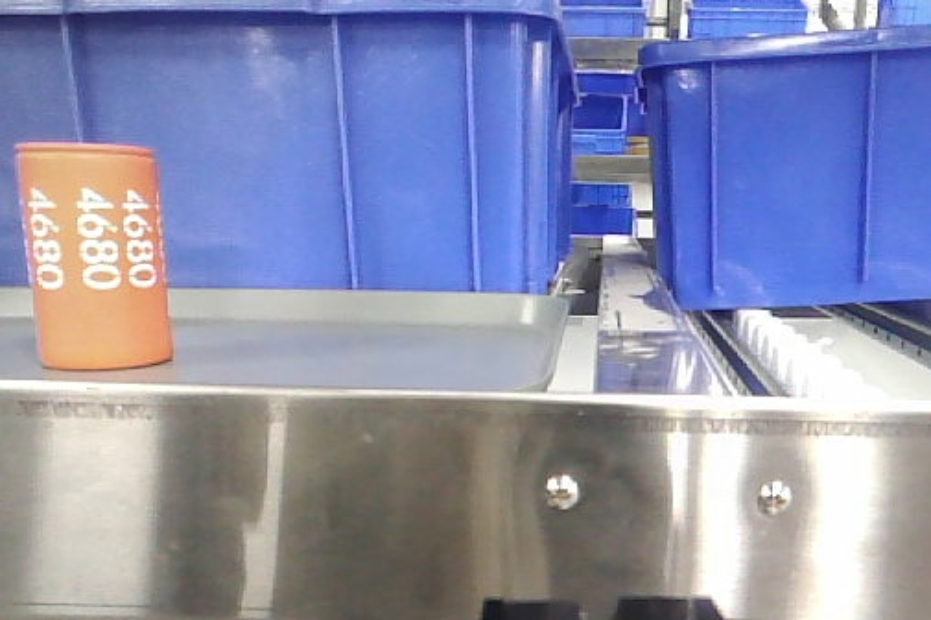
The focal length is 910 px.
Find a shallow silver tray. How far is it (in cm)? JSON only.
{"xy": [306, 318], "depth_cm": 47.9}
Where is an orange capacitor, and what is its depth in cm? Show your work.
Pixel: (85, 194)
Opposite edges: (85, 143), (105, 368)
Apparent size = sqrt((105 - 85)^2 + (368 - 143)^2) = 226 px
Real size ≈ 8.0 cm
Depth = focal length * real size / apparent size = 910 * 8.0 / 226 = 32.2 cm
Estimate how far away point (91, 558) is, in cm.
25.4
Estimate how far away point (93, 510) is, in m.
0.251
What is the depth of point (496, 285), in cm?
49.5
